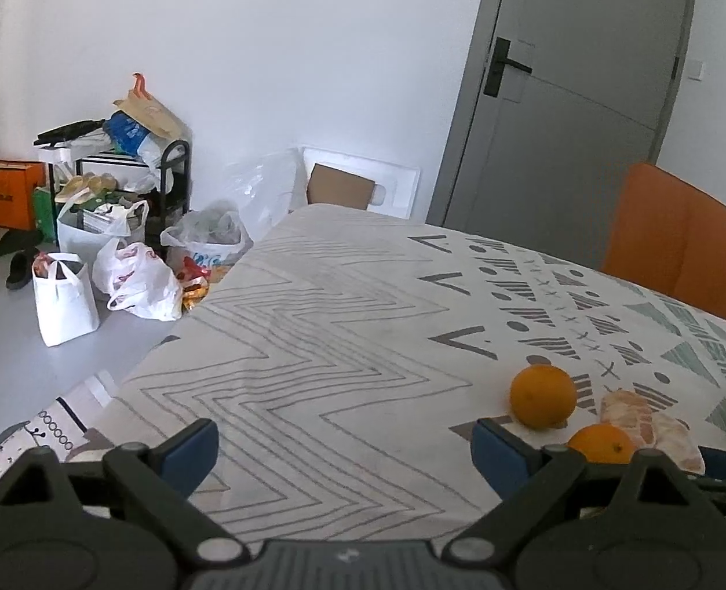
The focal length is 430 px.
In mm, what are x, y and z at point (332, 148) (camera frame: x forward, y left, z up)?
(1573, 111, 556)

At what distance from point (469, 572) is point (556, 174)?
5.688 ft

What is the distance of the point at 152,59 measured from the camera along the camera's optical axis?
4.645ft

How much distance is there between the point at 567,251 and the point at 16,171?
8.287ft

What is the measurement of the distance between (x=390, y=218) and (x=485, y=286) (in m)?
0.147

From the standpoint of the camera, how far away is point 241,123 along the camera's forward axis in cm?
154.4

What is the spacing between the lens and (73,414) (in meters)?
0.422

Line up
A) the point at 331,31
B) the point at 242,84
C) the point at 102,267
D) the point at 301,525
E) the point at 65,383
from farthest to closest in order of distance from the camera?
1. the point at 242,84
2. the point at 331,31
3. the point at 102,267
4. the point at 65,383
5. the point at 301,525

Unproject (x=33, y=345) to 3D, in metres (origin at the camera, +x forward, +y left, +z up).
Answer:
(1.104, 1.074, -0.148)

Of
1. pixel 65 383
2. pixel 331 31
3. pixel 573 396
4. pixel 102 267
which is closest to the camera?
pixel 573 396

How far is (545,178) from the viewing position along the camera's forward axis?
154.1 cm

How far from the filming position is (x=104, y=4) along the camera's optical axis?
127.6 cm

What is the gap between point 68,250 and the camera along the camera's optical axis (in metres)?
1.300

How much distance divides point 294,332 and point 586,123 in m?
1.635

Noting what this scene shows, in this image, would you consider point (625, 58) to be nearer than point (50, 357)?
No

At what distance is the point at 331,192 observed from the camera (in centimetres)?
159.6

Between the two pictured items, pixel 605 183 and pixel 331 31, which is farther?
pixel 605 183

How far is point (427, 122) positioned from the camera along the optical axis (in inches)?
59.11

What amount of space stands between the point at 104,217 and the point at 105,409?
138.8 centimetres

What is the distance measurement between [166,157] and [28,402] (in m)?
0.975

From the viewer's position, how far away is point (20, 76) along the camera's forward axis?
1.405 metres

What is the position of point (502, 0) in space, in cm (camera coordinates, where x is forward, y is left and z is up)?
(123.7, -50.7, 107.2)

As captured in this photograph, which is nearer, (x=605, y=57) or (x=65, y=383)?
(x=65, y=383)
